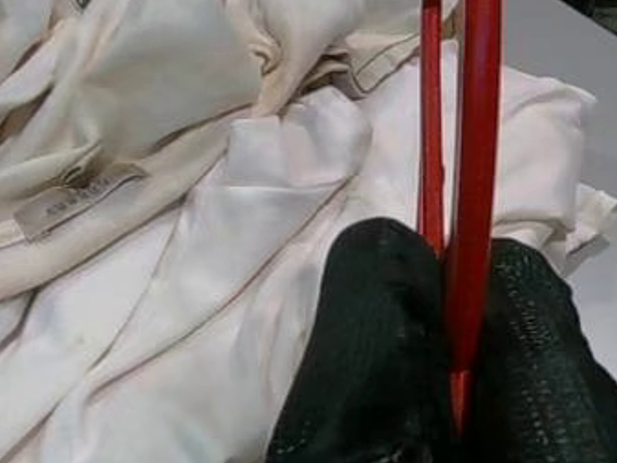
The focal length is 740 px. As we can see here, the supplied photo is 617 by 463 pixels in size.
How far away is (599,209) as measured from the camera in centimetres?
32.0

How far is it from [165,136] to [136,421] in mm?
108

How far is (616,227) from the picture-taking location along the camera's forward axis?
0.335 meters

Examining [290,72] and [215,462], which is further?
[290,72]

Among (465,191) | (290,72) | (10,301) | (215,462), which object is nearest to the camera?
(465,191)

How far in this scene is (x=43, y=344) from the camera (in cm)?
23.5

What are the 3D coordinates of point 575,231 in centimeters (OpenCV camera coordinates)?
(11.6, 0.1, 31.0)

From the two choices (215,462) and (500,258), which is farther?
(215,462)

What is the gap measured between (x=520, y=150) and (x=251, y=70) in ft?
0.389

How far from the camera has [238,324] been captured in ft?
0.812

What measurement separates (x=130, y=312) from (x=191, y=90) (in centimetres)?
8.2

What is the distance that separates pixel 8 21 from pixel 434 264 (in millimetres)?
241

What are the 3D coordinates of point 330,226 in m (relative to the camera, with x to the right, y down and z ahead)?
(0.008, -0.002, 0.264)

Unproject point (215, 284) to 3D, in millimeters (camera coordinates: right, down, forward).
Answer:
(-31, 18, 252)

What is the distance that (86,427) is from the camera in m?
0.214

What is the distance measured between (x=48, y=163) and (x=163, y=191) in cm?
3.9

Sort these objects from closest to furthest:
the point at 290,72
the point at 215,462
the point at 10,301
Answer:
the point at 215,462 → the point at 10,301 → the point at 290,72

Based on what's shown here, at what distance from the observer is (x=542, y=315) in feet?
0.227

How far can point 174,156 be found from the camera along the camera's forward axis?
0.908 ft

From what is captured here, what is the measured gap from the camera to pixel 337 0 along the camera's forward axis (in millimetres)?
318

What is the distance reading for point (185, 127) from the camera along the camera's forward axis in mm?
283

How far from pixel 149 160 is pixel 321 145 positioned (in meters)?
0.064

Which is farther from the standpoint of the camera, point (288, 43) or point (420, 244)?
point (288, 43)
